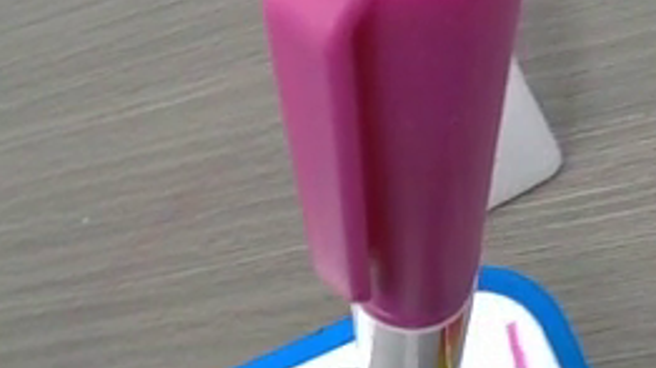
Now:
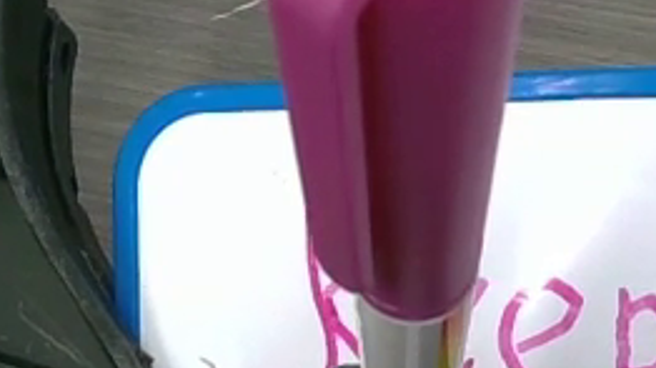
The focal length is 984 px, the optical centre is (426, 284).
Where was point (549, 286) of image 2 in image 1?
out of view
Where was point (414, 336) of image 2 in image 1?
moved
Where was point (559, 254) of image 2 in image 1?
out of view
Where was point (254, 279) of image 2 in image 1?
out of view
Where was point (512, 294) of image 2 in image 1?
out of view
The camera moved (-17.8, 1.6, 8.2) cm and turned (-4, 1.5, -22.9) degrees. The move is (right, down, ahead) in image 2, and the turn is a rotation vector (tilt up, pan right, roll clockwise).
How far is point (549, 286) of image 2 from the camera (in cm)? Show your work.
Same point in image 1: out of view, so can't triangulate
Depth by eye ≈ 18.8 cm
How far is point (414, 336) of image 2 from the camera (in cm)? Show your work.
Same point in image 1: it moved, so can't triangulate
Depth by eye ≈ 8.7 cm
